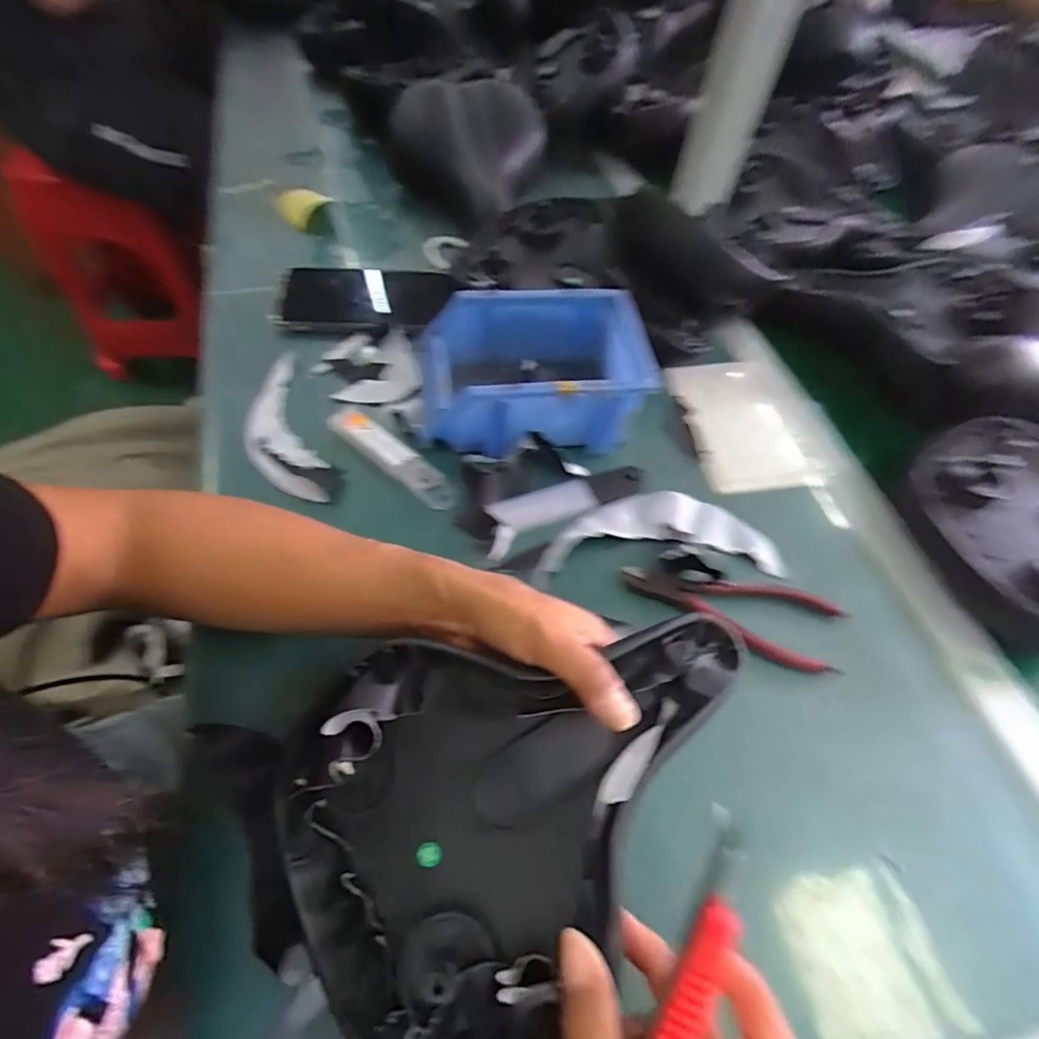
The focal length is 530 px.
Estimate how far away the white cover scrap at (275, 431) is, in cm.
43.1
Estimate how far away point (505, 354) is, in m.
0.401
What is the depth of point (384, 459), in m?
0.412
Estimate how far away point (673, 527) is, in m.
0.386
